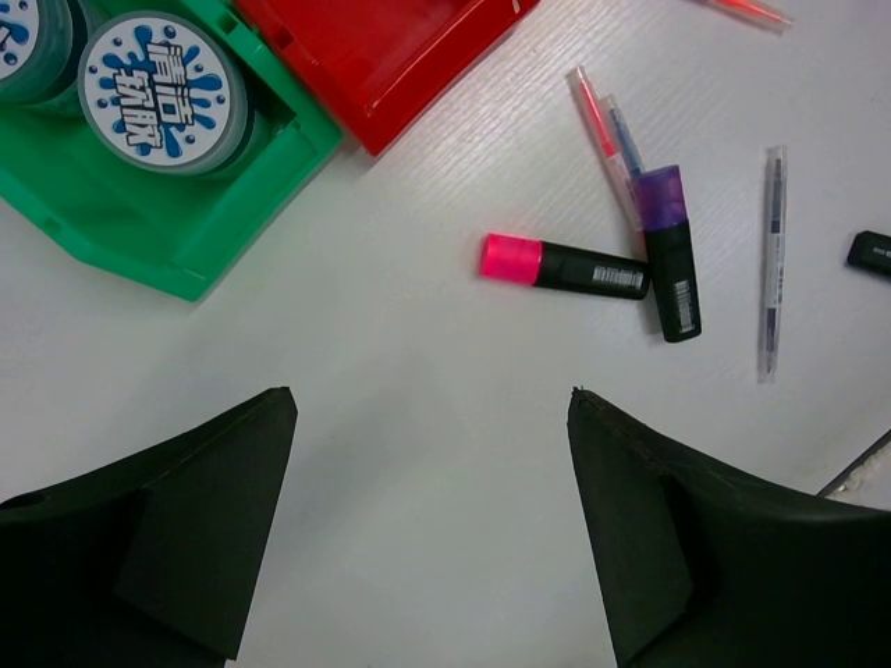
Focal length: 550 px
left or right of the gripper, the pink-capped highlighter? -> right
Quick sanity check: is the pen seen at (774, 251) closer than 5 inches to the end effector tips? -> no
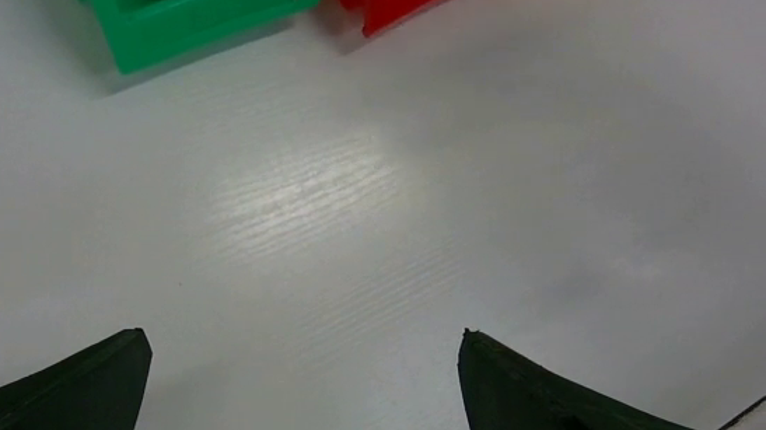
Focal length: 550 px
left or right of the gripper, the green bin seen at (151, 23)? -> left
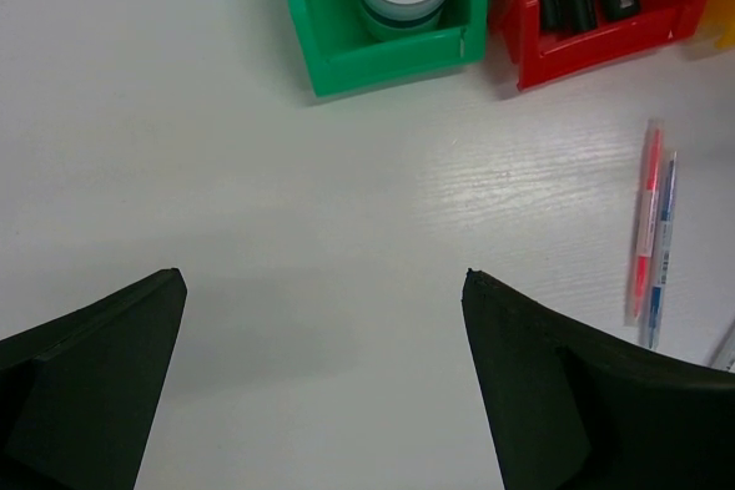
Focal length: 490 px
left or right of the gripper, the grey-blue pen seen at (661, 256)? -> right
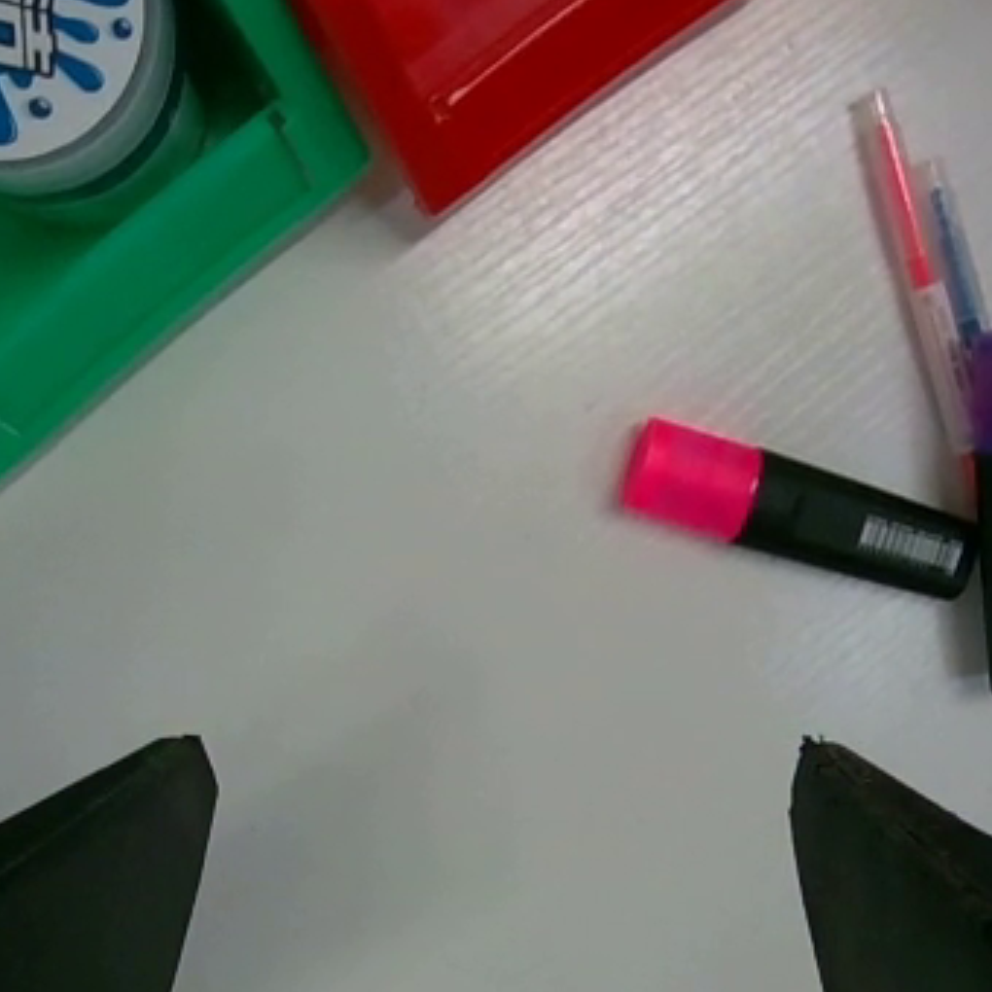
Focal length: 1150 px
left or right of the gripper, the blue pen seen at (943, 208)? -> right
